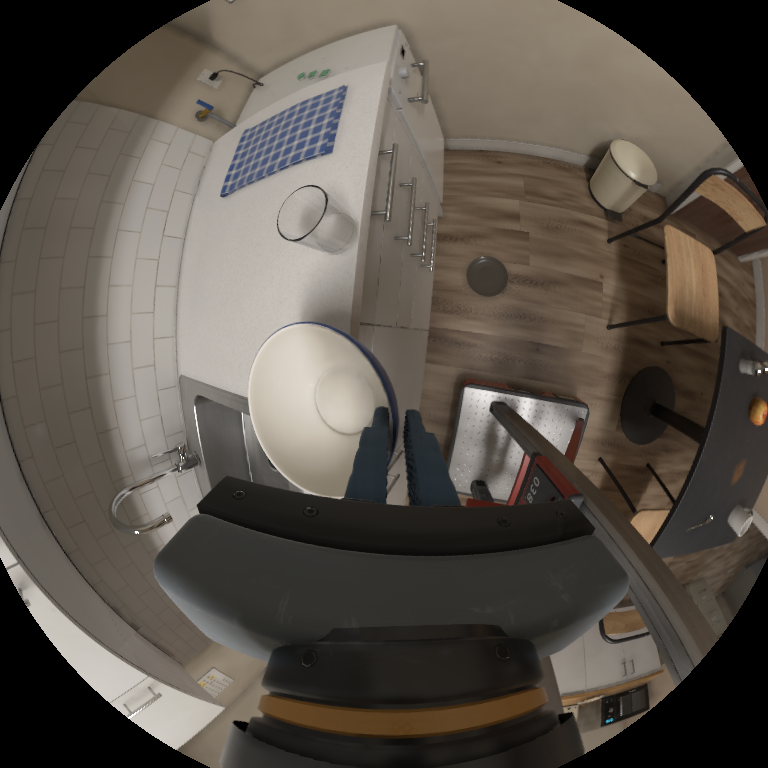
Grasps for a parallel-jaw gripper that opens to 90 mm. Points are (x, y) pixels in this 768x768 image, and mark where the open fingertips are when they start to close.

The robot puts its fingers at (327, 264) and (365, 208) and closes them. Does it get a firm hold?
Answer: No

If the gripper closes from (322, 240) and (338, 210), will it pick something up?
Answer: No

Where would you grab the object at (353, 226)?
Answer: [[311, 254], [346, 200]]

